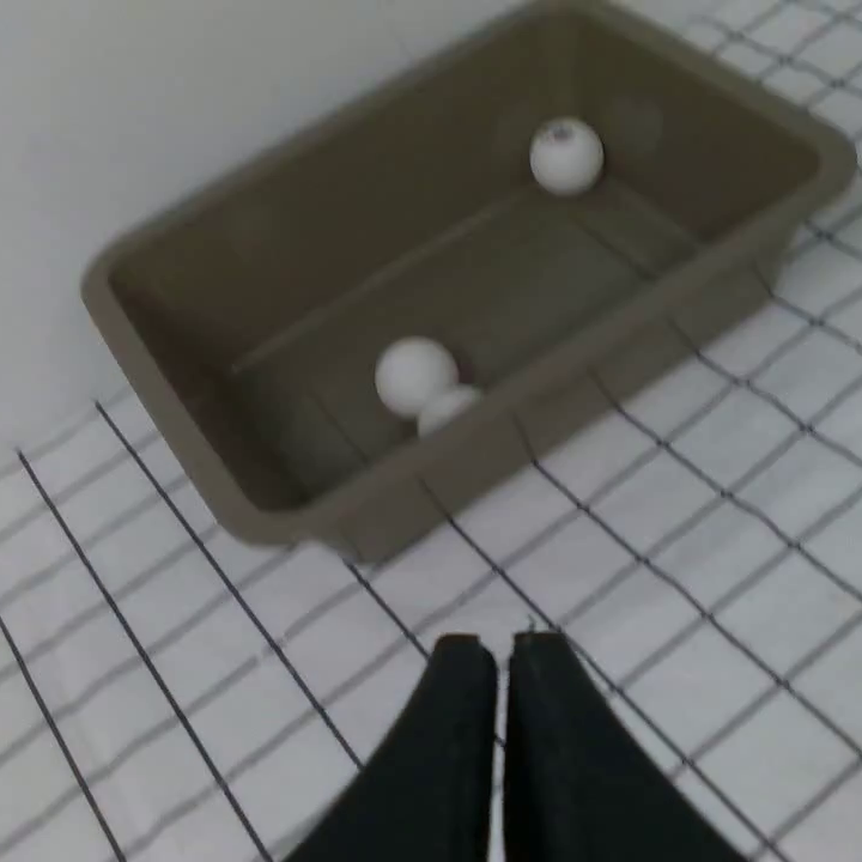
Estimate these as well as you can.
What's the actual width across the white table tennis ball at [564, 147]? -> Roughly 4.0 cm
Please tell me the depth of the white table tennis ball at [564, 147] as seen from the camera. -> Roughly 58.7 cm
